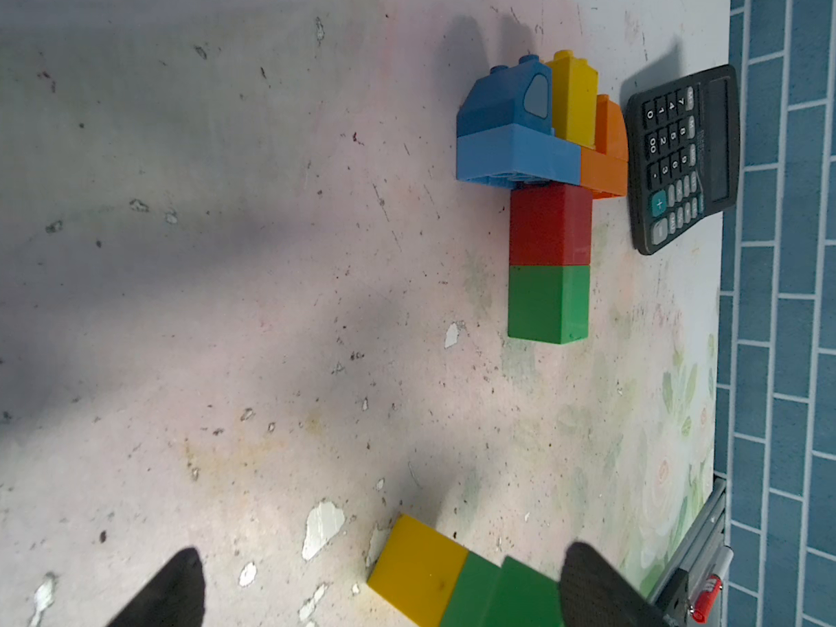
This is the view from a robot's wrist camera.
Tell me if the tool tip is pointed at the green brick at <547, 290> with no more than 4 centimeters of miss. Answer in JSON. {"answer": false}
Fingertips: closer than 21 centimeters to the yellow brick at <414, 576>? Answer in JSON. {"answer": true}
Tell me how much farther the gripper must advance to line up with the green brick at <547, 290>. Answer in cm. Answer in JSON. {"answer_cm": 15.3}
